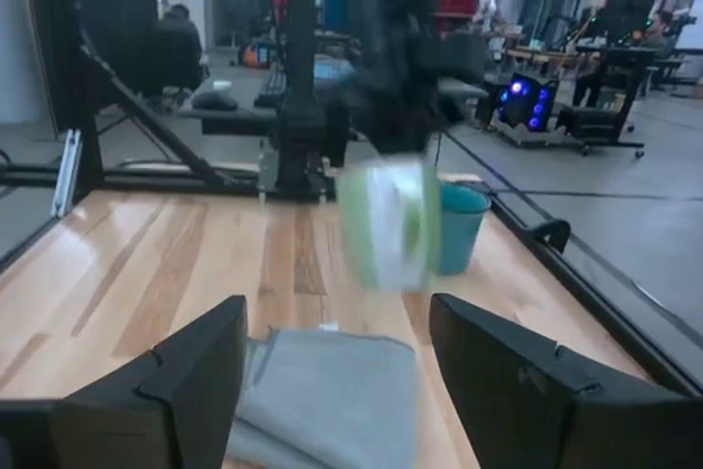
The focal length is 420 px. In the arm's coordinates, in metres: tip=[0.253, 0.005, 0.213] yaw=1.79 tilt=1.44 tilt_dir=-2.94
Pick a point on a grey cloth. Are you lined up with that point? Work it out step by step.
Grey cloth: pixel (327, 403)
Going straight down, the gripper lands: below the picture
Error right in the picture ≈ 0.034 m
Error up in the picture ≈ 0.158 m
Picture right, in the arm's axes = (cos(yaw), sin(yaw)) = (cos(1.79), sin(1.79)) = (-0.217, 0.976)
Picture up, in the arm's axes = (-sin(yaw), cos(yaw)) = (-0.976, -0.217)
Move = error right × picture right + error up × picture up = 0.034 × (-0.217, 0.976) + 0.158 × (-0.976, -0.217) = (-0.162, -0.001) m
Target = tip + move = (0.253, 0.005) + (-0.162, -0.001) = (0.091, 0.004) m
Distance to move = √((-0.162)² + (-0.001)²) = 0.162 m
Lined up (within 0.02 m)? 0.162 ≥ 0.02, so no
